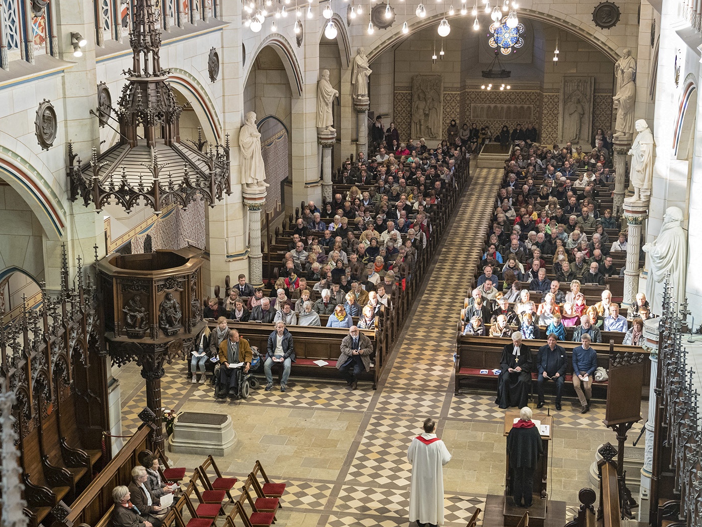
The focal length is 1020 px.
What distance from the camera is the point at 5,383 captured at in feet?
30.1

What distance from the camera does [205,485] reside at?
427 inches

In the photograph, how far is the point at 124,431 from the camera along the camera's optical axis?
13.3 metres

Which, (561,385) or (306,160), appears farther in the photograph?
(306,160)

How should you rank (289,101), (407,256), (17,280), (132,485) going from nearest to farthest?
1. (132,485)
2. (17,280)
3. (407,256)
4. (289,101)

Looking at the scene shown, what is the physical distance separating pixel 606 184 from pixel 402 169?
5.03 m

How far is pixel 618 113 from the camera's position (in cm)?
2252

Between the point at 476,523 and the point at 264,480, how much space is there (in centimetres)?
243

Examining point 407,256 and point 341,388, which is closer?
point 341,388

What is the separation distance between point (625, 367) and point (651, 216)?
5971 millimetres

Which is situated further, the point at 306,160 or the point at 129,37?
the point at 306,160

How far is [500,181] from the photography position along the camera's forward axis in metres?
29.3

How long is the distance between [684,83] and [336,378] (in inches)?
252

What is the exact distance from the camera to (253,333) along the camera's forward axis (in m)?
15.5

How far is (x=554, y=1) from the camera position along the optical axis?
26.2 m

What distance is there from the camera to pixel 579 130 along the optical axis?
33.0 metres

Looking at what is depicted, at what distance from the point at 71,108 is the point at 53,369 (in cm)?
291

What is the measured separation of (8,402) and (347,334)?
13098 millimetres

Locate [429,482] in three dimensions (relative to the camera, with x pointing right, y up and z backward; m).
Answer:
(0.82, -2.31, -10.82)

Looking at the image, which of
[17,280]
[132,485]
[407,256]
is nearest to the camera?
[132,485]

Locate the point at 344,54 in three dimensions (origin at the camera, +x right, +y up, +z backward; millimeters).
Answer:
(-174, 5436, -26590)

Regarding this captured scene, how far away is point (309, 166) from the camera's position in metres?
23.5

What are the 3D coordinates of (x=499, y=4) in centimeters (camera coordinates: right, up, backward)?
(383, 669, -2662)
